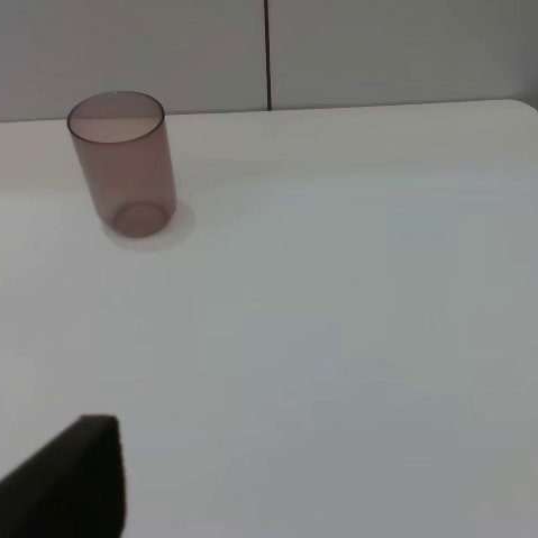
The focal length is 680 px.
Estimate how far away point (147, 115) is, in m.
0.552
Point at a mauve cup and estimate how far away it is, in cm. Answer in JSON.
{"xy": [121, 162], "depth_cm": 50.6}
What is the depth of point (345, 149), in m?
0.650
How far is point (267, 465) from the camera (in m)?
0.410
